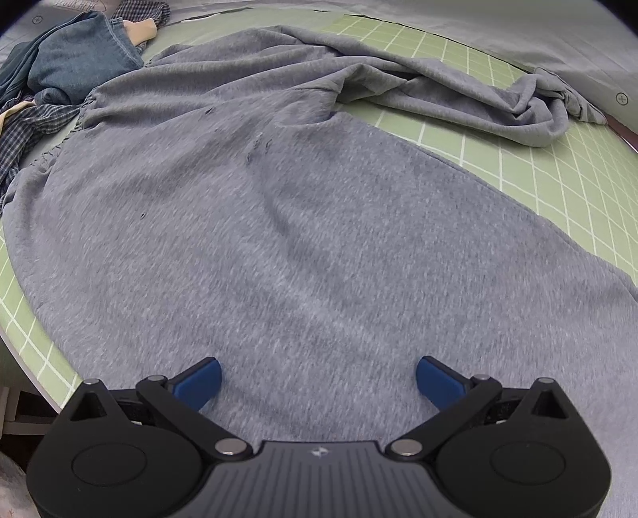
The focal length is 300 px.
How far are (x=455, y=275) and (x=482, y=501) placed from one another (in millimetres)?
153

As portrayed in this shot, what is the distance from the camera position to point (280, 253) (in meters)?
0.177

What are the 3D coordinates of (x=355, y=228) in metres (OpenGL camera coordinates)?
(0.023, 0.039, -0.181)

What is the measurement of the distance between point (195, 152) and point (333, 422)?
0.209 m

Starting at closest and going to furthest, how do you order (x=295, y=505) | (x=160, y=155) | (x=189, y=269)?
1. (x=295, y=505)
2. (x=189, y=269)
3. (x=160, y=155)

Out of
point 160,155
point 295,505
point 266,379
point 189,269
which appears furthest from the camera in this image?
point 160,155

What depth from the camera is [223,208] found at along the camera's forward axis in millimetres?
188

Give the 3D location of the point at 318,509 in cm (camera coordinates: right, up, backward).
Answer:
(0.0, -3.9, -4.3)

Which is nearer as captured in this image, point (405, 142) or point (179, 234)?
point (179, 234)

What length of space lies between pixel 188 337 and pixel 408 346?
125 mm

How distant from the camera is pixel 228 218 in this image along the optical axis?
0.607 ft

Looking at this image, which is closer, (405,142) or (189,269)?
(189,269)

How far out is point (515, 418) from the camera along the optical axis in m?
0.063

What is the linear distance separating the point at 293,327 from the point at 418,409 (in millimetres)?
82

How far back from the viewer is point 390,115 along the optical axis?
232mm

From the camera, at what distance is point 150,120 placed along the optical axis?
8.66 inches

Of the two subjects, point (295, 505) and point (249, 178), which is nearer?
point (295, 505)

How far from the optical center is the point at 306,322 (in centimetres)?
16.2

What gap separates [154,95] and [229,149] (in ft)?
0.503

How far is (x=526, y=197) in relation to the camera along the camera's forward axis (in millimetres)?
202

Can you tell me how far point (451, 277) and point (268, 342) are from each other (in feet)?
0.382

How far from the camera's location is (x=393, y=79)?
0.209 metres

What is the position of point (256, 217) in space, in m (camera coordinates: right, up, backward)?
(-0.039, 0.047, -0.185)
